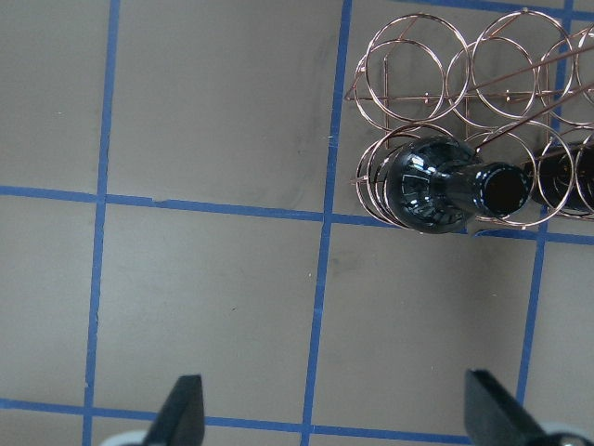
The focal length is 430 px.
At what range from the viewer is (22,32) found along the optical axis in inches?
17.64

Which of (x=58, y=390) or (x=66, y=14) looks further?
(x=58, y=390)

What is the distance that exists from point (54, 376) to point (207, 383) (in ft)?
0.560

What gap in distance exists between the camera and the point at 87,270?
0.468 metres

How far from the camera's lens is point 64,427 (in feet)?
1.574

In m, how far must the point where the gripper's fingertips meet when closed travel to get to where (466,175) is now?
0.142

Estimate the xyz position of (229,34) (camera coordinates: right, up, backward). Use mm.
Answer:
(-77, 195, -452)

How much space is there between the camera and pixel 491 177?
212mm

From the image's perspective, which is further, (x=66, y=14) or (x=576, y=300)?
(x=576, y=300)

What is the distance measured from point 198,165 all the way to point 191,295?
0.142 metres

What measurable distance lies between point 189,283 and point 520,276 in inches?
14.37

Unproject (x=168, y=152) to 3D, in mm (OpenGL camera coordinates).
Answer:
(-144, 72, -460)

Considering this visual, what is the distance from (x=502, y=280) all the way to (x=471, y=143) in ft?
0.508

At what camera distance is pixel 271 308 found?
473 millimetres

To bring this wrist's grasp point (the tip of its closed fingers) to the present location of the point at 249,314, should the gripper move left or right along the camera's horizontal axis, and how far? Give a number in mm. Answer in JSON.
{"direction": "left", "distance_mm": 70}

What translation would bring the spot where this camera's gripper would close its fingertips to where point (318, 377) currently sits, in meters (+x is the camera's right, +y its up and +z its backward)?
(0.007, -0.116, -0.320)

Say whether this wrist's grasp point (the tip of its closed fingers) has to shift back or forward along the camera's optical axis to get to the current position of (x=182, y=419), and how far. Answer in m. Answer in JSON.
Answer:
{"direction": "back", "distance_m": 0.040}

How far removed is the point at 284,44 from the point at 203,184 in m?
0.172

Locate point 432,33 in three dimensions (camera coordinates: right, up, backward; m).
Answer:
(0.138, 0.199, -0.457)

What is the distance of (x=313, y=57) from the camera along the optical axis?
1.493ft

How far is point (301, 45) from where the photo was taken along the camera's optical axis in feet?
1.489

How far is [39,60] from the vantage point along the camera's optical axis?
1.478 feet

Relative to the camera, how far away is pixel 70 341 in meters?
0.473

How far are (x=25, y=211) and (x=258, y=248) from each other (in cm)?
25.5
